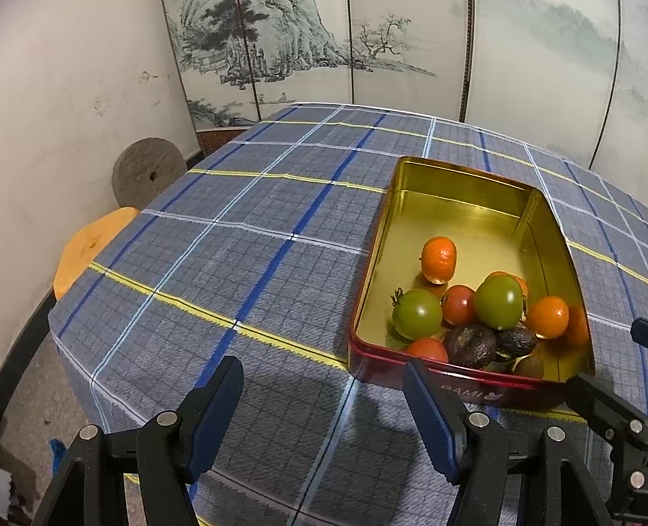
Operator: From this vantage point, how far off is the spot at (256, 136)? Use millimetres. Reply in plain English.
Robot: That's 497 mm.
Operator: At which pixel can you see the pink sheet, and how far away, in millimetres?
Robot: There isn't a pink sheet in this view.
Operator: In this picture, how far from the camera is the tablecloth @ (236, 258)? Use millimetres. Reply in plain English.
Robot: Maybe 273 mm.
